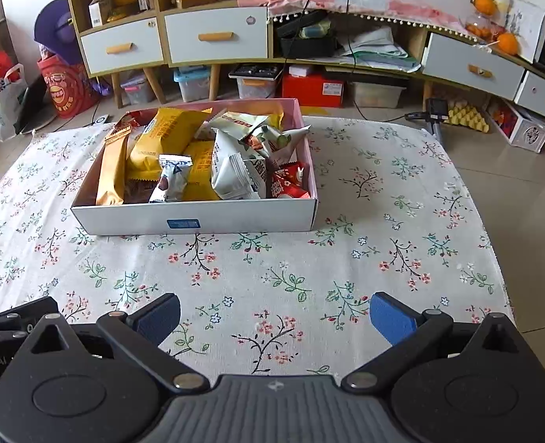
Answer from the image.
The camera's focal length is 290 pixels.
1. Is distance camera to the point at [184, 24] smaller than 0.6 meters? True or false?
False.
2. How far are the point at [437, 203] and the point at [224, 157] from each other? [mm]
252 millimeters.
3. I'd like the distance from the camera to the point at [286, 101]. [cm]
38.2 centimeters.
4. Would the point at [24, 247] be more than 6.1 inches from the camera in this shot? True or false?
True.
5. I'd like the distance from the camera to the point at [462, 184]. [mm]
341 millimeters.
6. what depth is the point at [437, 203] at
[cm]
31.7 centimeters.
